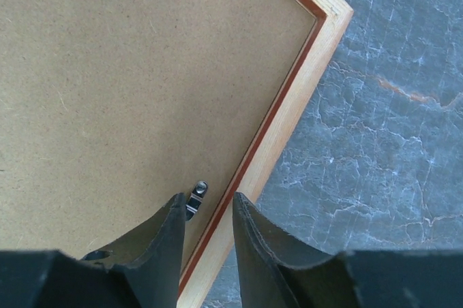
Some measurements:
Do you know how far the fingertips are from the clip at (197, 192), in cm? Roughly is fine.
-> 1 centimetre.
